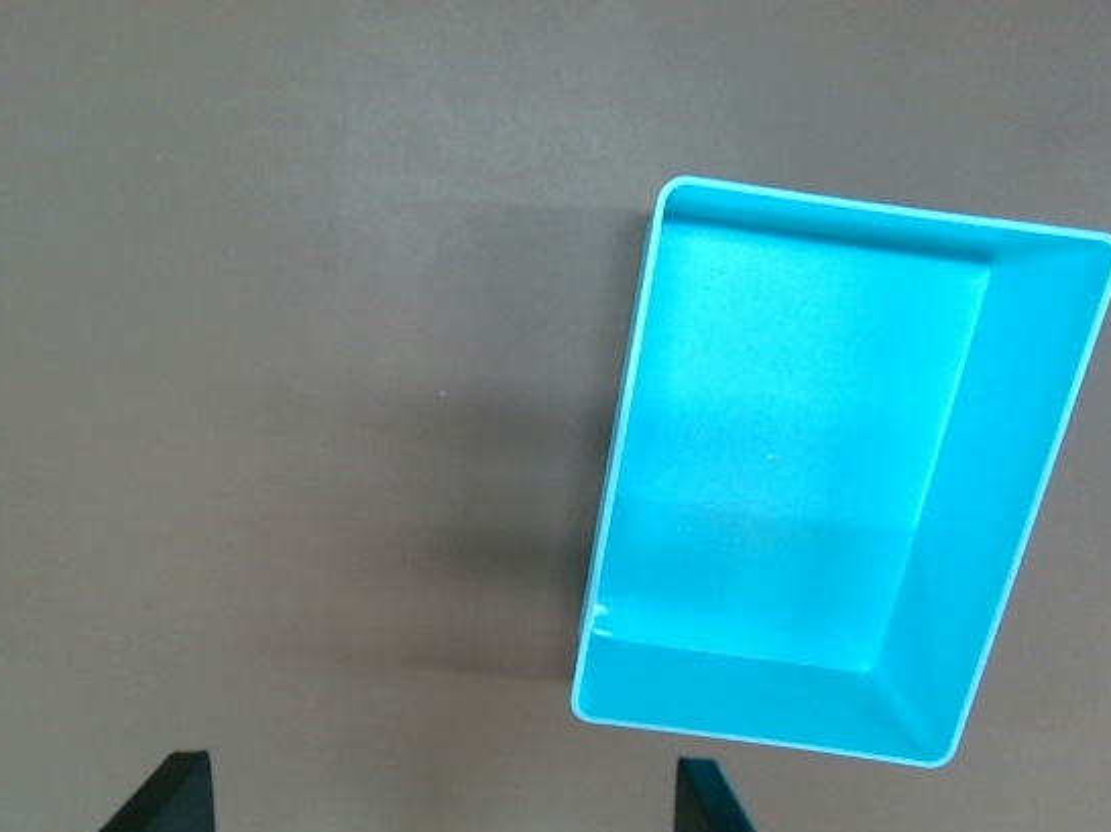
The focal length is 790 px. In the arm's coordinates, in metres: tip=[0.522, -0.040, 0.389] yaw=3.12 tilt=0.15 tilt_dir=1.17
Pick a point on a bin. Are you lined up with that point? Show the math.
Bin: pixel (1028, 491)
Where the gripper would land: (512, 436)
Offset right in the picture ≈ 0.292 m
Offset up in the picture ≈ -0.014 m
Picture right, in the arm's axes = (cos(yaw), sin(yaw)) = (cos(3.12), sin(3.12)) = (-1.000, 0.022)
Picture up, in the arm's axes = (-sin(yaw), cos(yaw)) = (-0.022, -1.000)
Move = offset right × picture right + offset up × picture up = 0.292 × (-1.000, 0.022) + (-0.014) × (-0.022, -1.000) = (-0.292, 0.020) m
Goal = tip + move = (0.522, -0.040) + (-0.292, 0.020) = (0.230, -0.020) m
Distance to move = √((-0.292)² + 0.020²) = 0.293 m
Lined up (within 0.02 m)? 0.293 ≥ 0.02, so no
